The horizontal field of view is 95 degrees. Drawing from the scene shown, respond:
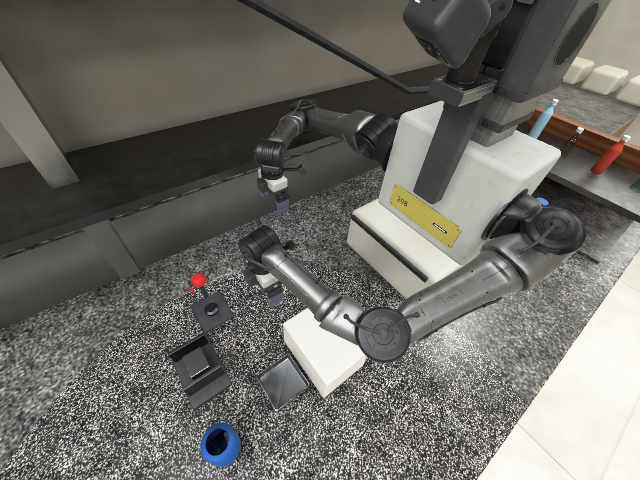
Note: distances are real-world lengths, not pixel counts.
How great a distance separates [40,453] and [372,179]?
5.781 feet

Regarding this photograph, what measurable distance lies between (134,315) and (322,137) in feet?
3.248

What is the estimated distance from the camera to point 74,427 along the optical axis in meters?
0.855

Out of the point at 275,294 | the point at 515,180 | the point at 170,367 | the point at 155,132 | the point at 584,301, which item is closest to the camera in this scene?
the point at 515,180

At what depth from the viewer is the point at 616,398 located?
1.867 m

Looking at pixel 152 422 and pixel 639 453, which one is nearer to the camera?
pixel 152 422

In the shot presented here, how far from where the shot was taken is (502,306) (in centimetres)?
122.7

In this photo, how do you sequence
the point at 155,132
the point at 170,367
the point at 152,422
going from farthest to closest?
the point at 155,132 > the point at 170,367 > the point at 152,422

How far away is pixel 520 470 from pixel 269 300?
72.81 inches

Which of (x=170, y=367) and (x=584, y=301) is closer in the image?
(x=170, y=367)

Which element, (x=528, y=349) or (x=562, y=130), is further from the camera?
(x=562, y=130)

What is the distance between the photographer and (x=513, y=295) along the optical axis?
1.268 metres

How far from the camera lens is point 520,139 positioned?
615 millimetres

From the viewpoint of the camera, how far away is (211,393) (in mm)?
918

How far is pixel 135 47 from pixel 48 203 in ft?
1.771

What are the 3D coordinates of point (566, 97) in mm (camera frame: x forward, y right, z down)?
(3171, 2691, -1556)

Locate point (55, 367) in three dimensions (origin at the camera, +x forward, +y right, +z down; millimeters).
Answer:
(962, -876, 422)

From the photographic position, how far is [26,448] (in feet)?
2.678

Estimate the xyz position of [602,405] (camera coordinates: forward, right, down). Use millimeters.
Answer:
(1833, 1783, 1045)

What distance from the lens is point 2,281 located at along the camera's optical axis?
53.04 inches

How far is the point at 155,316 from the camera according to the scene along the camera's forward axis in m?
1.103

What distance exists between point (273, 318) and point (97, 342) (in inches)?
24.24

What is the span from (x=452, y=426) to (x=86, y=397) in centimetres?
115.3
